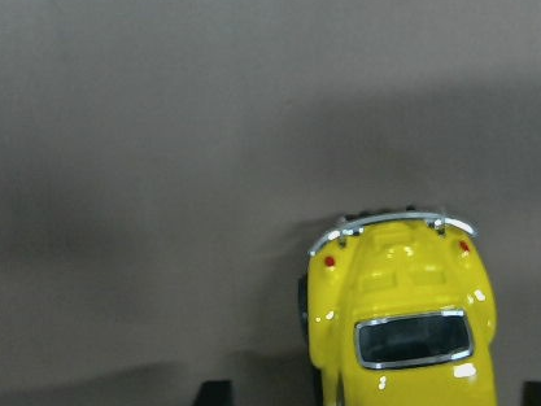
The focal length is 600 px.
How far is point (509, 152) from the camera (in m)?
0.16
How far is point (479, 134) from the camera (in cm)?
15.7
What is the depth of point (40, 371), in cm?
16.3
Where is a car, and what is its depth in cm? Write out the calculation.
Position in the image: (396, 293)
Opposite edges: (309, 357), (489, 354)
Size in the image = √((489 − 309)² + (357 − 354)²) = 180 px
Real size ≈ 4.3 cm
Distance from the camera = focal length × real size / size in the image = 600 × 4.3 / 180 = 14.3 cm
